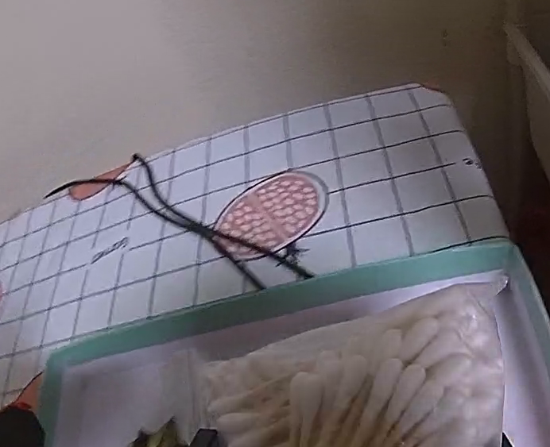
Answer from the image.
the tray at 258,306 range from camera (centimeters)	21.0
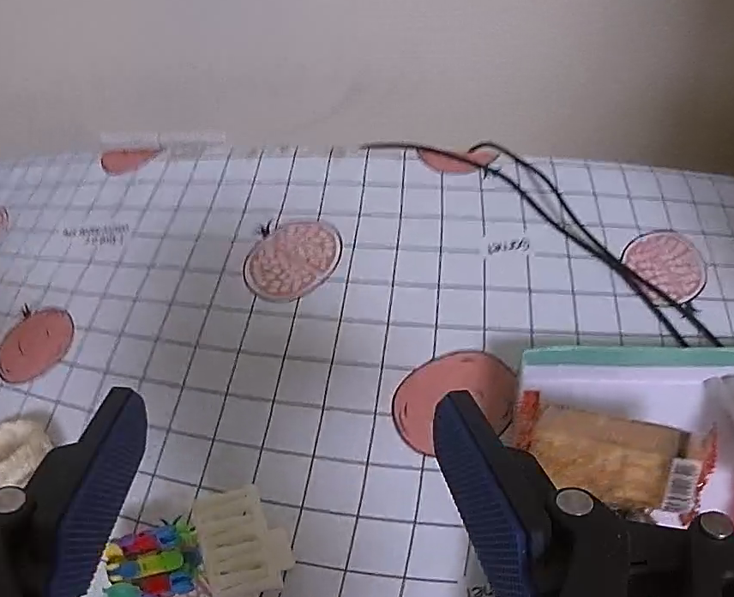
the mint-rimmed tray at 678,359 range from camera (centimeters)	26.0
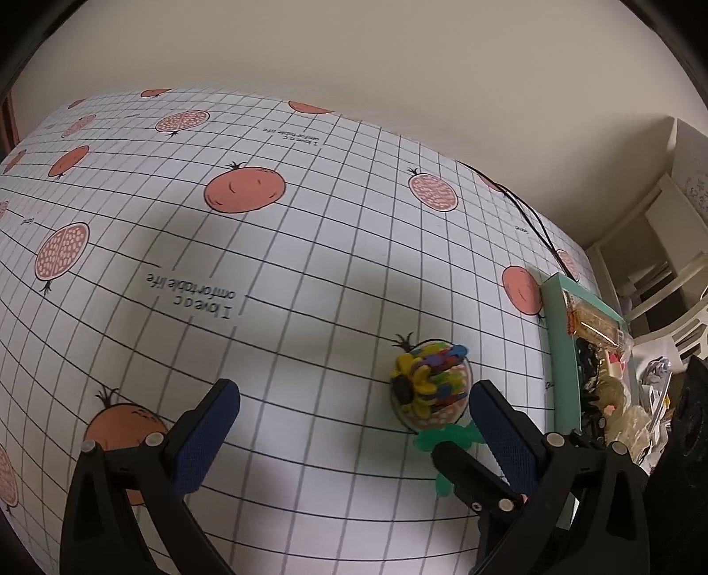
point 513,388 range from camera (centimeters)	19.1
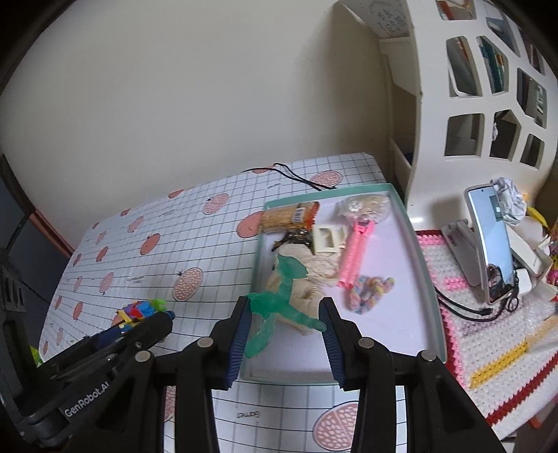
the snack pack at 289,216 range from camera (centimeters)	30.2
